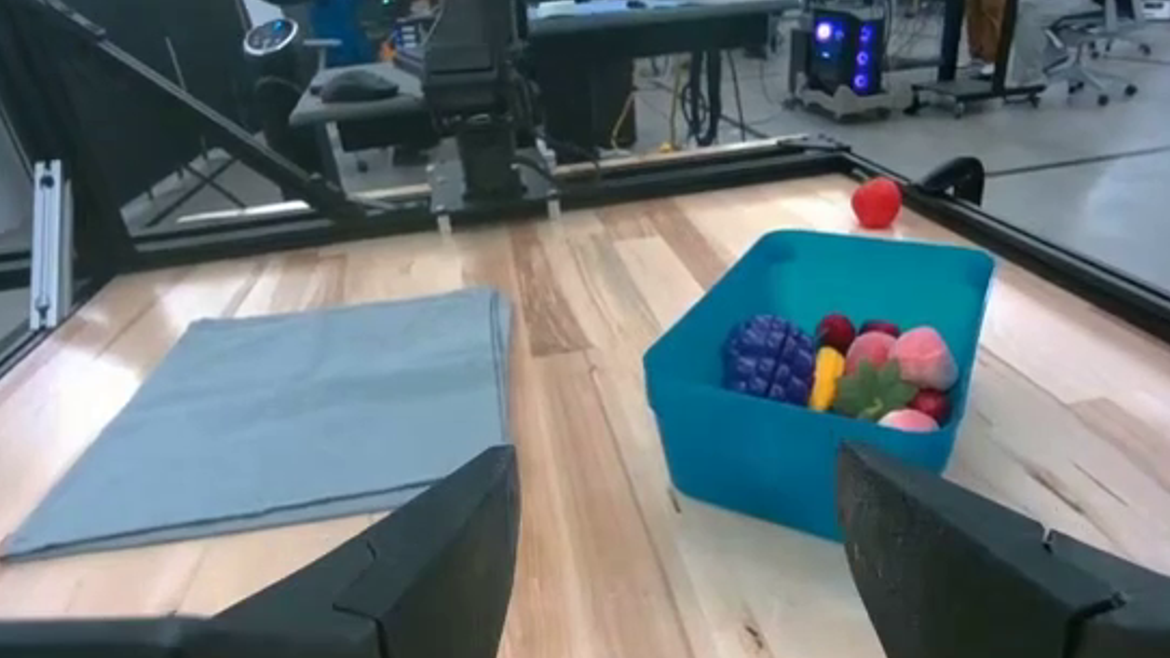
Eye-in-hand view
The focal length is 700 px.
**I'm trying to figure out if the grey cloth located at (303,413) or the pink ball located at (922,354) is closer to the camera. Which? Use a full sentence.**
Looking at the grey cloth located at (303,413) and the pink ball located at (922,354), the camera sits closer to the pink ball.

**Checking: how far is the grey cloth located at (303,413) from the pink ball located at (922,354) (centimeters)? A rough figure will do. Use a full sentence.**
As the crow flies, the grey cloth located at (303,413) to the pink ball located at (922,354) is 34 cm.

